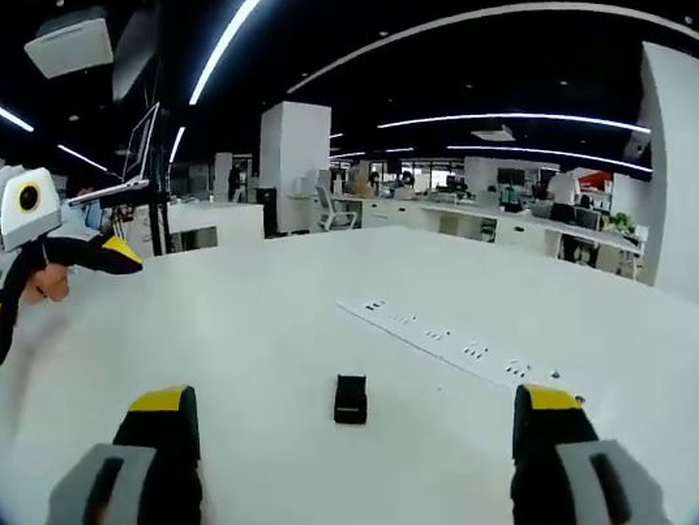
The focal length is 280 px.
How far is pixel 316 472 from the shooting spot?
0.103 meters

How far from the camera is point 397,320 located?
264 mm

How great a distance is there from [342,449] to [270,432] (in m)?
0.041

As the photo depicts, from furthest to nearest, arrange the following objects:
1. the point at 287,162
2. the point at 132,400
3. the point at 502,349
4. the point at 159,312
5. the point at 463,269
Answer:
the point at 287,162 → the point at 463,269 → the point at 159,312 → the point at 502,349 → the point at 132,400

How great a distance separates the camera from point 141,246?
1.517m

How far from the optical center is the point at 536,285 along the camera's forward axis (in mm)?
363

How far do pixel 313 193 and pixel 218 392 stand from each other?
398.2 centimetres

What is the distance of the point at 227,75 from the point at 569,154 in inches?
237.89

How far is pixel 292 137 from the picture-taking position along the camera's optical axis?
4.528m

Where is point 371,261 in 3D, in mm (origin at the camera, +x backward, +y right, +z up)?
(-484, 38, 1)

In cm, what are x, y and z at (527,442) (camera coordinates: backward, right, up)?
(-6.1, 5.7, -5.7)

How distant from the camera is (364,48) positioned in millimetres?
2704

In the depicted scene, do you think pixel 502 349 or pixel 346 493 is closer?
pixel 346 493

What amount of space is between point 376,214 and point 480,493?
2.989 meters

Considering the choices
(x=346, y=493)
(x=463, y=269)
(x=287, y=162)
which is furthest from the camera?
(x=287, y=162)

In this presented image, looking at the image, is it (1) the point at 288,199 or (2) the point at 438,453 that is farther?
(1) the point at 288,199

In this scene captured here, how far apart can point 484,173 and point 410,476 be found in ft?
18.330

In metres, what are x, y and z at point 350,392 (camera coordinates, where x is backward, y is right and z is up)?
(-0.158, 0.000, -0.080)

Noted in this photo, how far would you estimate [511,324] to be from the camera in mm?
245

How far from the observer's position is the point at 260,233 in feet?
6.714

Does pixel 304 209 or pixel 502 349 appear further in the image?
pixel 304 209

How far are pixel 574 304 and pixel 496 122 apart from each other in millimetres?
5371

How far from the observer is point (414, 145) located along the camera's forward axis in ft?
16.861
